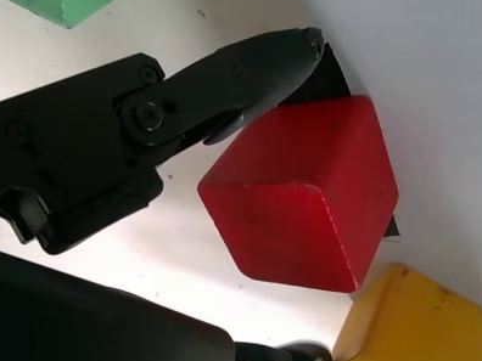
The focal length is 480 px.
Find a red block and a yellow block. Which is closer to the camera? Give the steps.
Red block: pixel (300, 196), depth ≈ 13.6 cm
Yellow block: pixel (413, 344), depth ≈ 18.0 cm
Comparison: 13.6 < 18.0
Answer: red block
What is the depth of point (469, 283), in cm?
19.2
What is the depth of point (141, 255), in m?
0.326
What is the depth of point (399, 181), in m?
0.176
